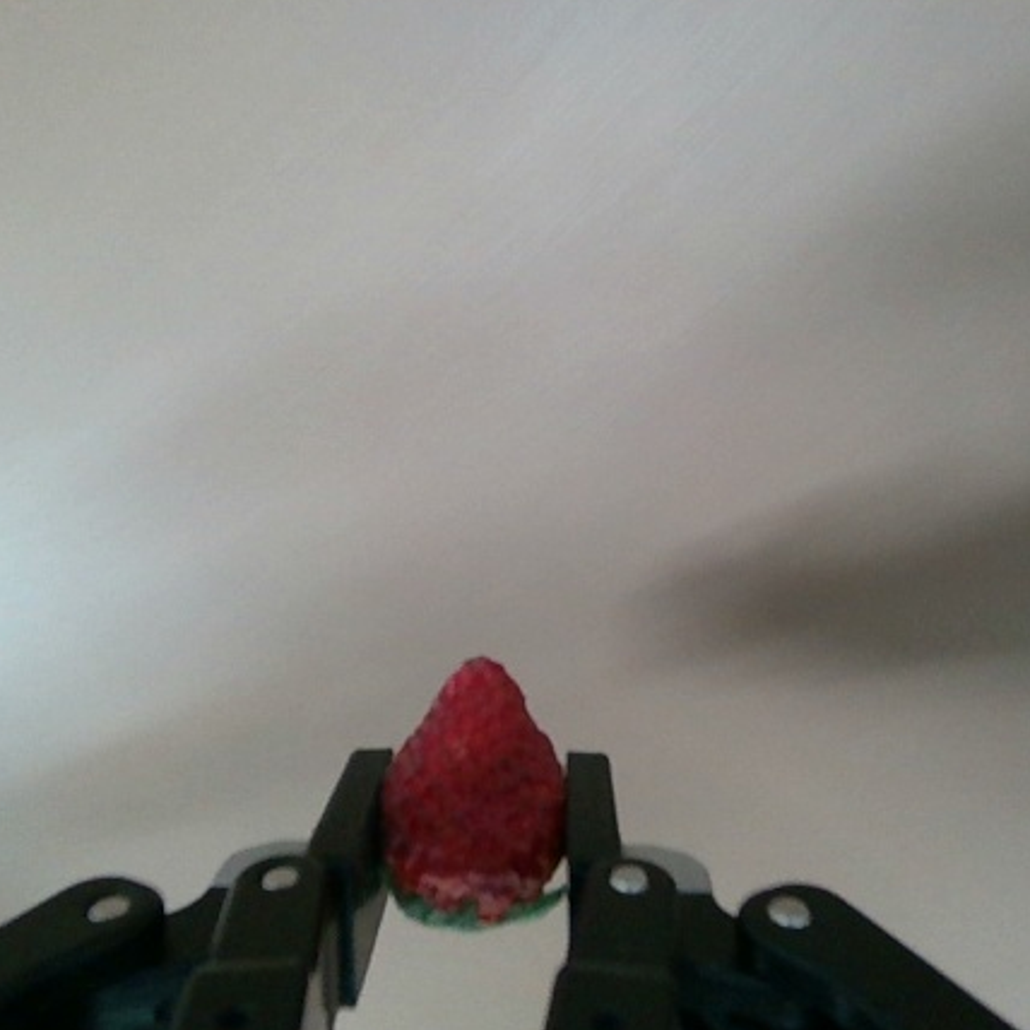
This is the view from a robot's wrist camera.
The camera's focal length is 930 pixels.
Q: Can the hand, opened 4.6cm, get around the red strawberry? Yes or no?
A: Yes.
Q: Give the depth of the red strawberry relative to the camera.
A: About 13.6cm.
